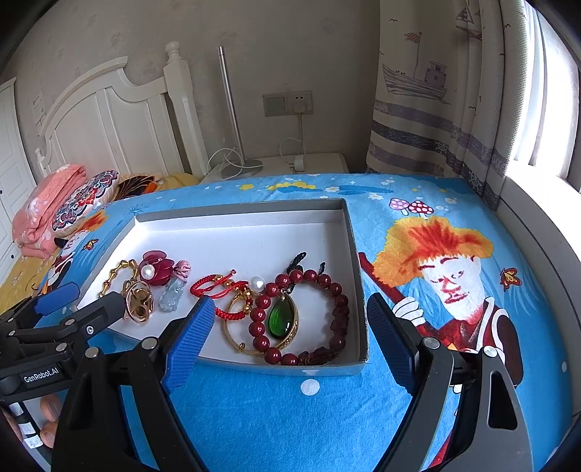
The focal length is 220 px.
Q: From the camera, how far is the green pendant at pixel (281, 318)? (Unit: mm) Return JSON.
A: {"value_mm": 162}
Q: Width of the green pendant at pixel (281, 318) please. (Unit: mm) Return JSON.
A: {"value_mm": 20}
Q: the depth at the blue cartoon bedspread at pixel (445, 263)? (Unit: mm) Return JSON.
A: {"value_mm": 192}
